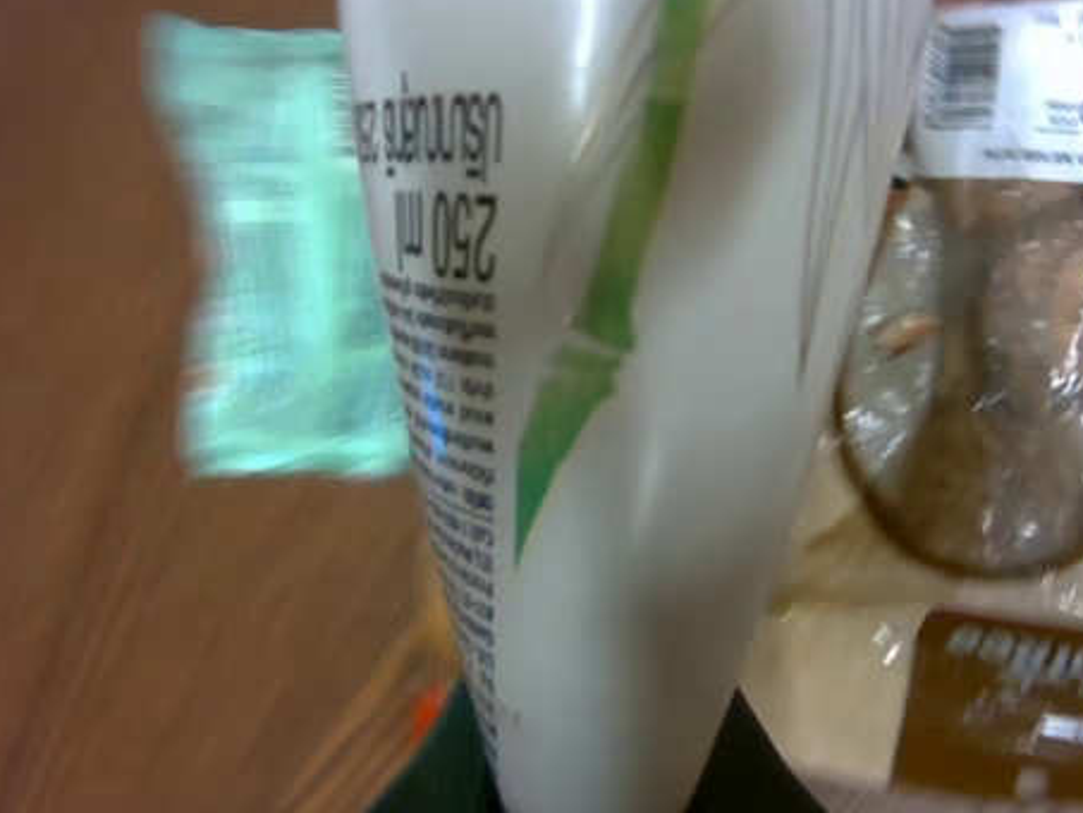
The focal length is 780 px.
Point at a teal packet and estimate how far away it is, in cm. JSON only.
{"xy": [295, 410], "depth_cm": 22.1}
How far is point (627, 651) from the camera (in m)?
0.064
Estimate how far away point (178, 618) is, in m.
0.268
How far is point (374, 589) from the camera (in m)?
0.253
